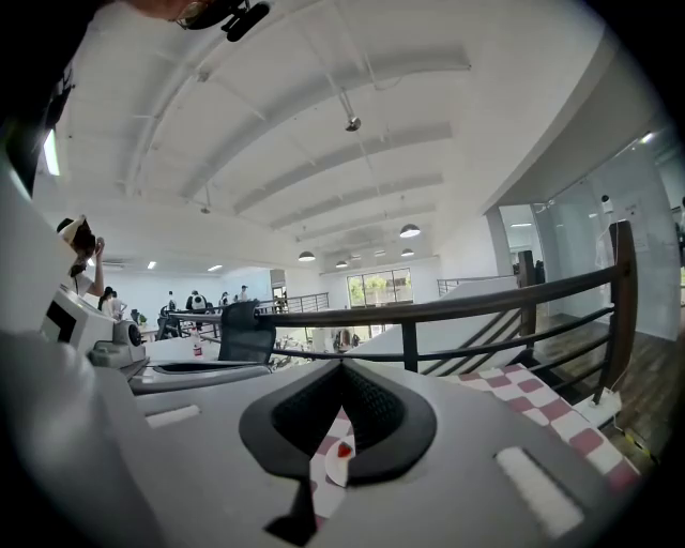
the point at (450, 191) vs the point at (417, 218) farther - the point at (417, 218)
3D distance between the point at (417, 218) and the point at (302, 166) - 3.6 metres
farther from lens, the point at (378, 199) or the point at (301, 128) - the point at (378, 199)
the point at (301, 128) to the point at (450, 191) straight line - 3.3 metres
the point at (283, 169) rearward offset from the point at (270, 155) - 0.5 metres
